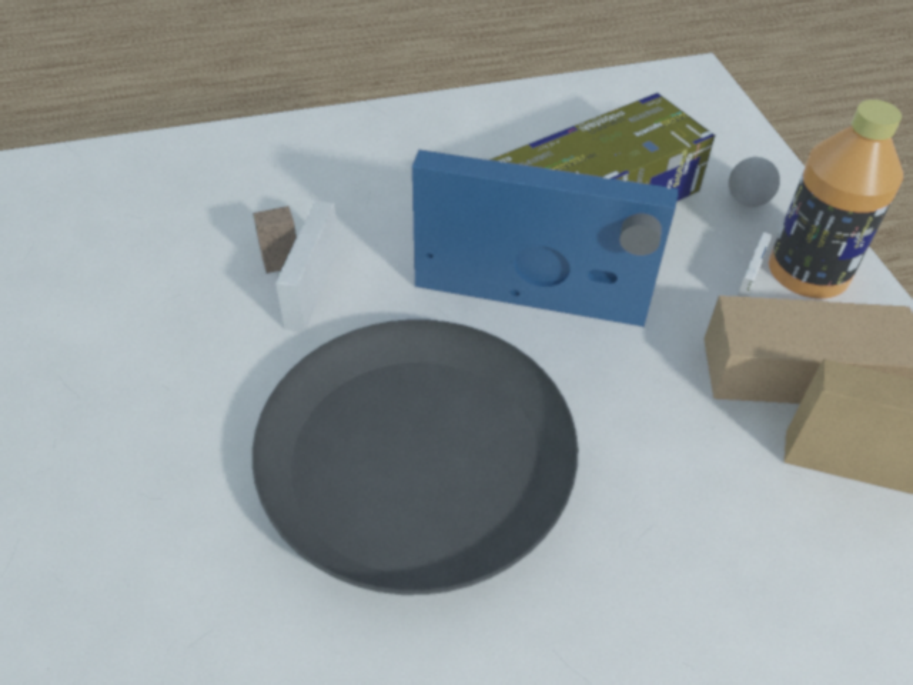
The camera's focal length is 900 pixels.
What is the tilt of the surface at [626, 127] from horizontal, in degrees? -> 0
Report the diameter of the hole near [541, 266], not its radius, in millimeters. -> 43
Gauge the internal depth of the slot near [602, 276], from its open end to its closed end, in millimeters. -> 7
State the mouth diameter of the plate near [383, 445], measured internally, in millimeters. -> 217
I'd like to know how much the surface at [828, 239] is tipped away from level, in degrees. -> 90
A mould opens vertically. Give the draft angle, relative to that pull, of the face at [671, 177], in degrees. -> 0
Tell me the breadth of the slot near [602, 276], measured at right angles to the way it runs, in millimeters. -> 13
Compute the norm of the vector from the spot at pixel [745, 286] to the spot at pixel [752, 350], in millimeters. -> 90
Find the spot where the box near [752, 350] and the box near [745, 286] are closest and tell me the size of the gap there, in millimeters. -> 31
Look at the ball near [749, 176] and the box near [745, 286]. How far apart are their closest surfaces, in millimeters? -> 61
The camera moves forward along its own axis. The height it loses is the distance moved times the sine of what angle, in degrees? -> 49
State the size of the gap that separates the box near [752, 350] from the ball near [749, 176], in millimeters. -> 149
